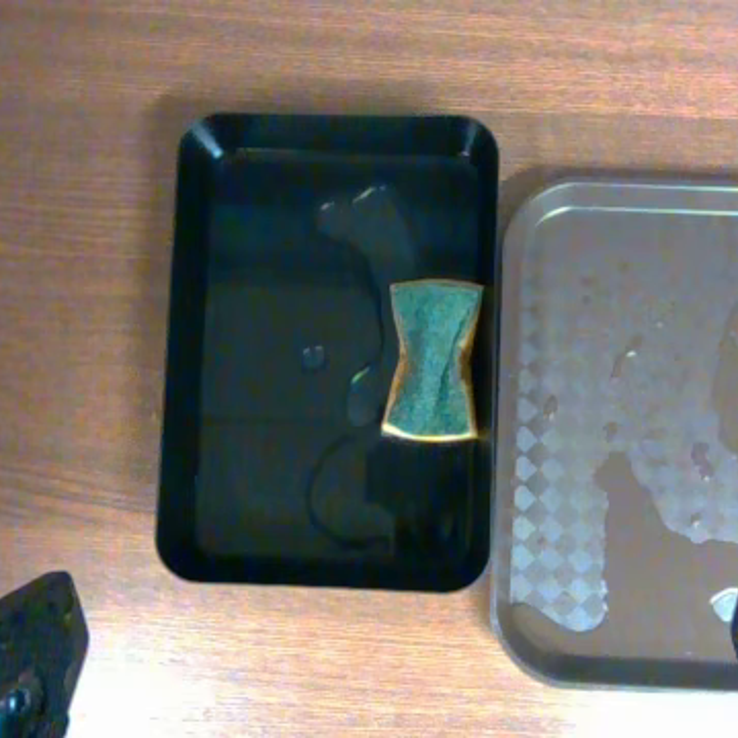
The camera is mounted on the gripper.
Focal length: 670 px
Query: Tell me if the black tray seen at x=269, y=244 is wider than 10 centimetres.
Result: Yes
